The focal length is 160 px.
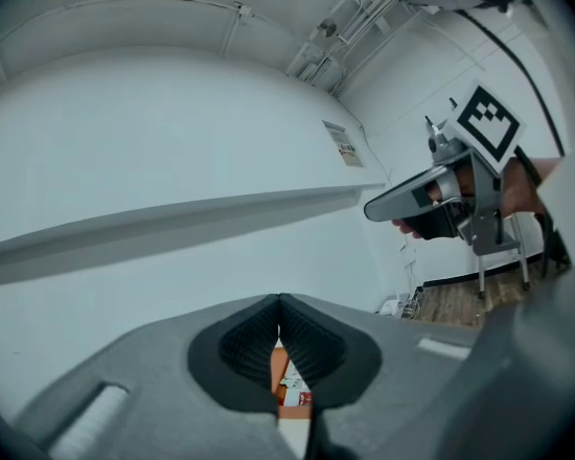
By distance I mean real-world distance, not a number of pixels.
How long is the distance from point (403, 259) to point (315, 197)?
1333 millimetres

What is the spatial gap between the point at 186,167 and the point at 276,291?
75.5 cm

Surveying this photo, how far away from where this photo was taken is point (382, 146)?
1809mm

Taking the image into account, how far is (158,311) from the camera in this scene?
50.8 centimetres

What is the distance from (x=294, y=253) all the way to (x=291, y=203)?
34.0 centimetres

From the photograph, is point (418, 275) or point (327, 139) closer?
point (327, 139)

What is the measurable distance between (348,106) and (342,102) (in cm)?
14.0

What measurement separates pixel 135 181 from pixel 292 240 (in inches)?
33.70

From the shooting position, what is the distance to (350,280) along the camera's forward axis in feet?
3.845

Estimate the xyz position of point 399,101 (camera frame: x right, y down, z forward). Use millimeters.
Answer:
(1512, -1663, 1463)

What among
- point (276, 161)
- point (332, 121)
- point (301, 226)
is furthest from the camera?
point (332, 121)

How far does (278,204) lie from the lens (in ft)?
3.264

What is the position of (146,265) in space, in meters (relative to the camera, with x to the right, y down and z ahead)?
(-0.600, 0.159, 0.531)

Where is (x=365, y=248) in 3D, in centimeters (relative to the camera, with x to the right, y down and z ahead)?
(72.5, 17.5, 139.4)

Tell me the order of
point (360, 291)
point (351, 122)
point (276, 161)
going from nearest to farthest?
1. point (276, 161)
2. point (360, 291)
3. point (351, 122)

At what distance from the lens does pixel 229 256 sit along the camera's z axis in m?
0.746

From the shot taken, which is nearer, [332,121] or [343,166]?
[343,166]

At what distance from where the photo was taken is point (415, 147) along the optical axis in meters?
1.517

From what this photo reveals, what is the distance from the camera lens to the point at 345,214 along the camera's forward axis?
136.3 centimetres

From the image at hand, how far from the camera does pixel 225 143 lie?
717 millimetres

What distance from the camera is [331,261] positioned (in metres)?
1.112

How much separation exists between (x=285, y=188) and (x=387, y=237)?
1352 mm

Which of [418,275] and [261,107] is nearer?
[261,107]
